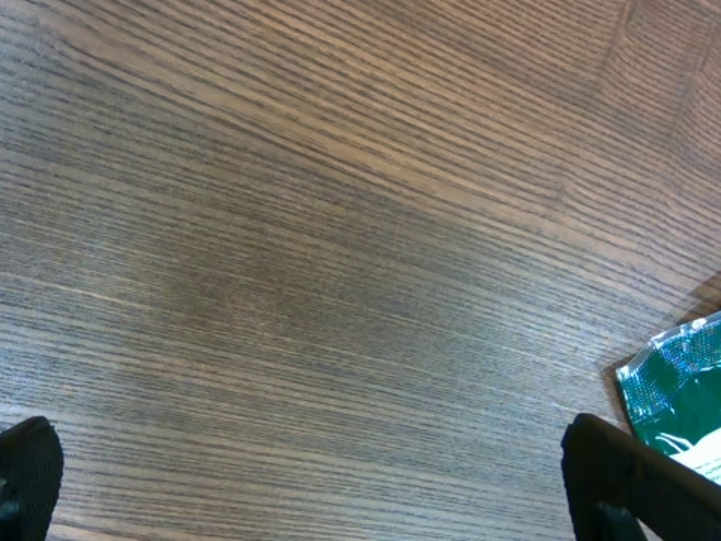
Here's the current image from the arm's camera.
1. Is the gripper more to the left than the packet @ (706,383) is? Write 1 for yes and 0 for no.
1
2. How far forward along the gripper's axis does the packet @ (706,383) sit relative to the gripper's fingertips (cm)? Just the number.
7.7
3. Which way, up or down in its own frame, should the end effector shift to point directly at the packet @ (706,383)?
down
